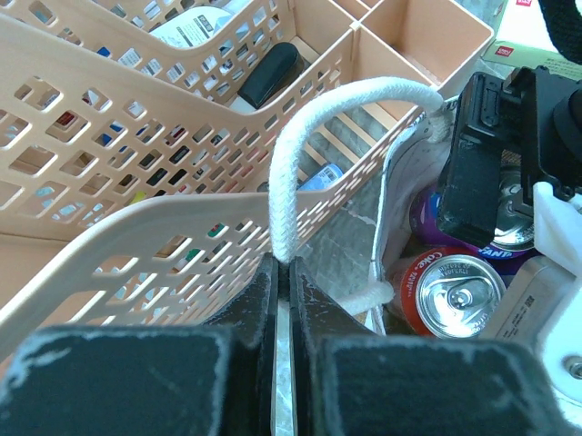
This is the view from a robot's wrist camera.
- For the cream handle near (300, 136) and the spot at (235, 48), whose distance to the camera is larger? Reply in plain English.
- The spot at (235, 48) lies farther out.
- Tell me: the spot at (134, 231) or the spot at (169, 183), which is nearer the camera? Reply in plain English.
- The spot at (134, 231), by the look of it.
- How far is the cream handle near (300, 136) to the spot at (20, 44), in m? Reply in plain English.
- That's roughly 0.098 m.
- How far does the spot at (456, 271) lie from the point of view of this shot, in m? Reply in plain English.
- It's 0.216 m away.
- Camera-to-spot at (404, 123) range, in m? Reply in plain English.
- I'd say 0.275 m.
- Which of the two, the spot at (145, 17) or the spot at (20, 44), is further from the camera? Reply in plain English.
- I'd go with the spot at (145, 17).
